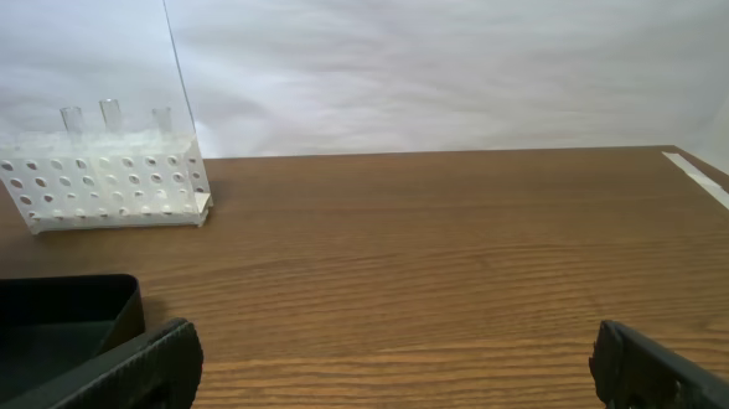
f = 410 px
Operator: Is the rack near (106, 181) less than 60 cm away from the gripper tips or not? Write 1 for yes and 0 for no.
Robot: 1
